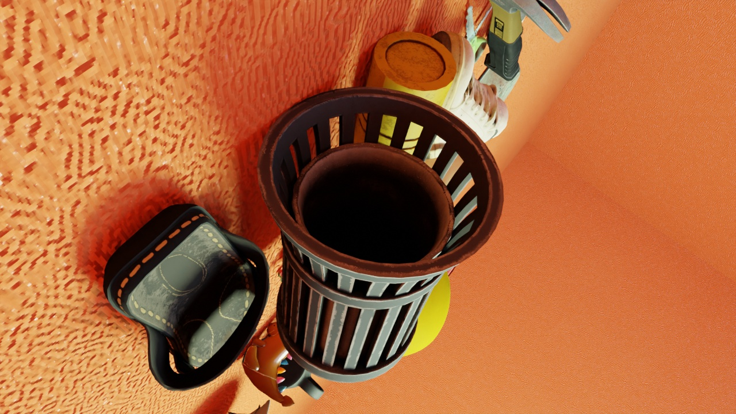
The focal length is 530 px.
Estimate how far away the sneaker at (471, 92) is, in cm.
58.2
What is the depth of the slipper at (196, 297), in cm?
40.4
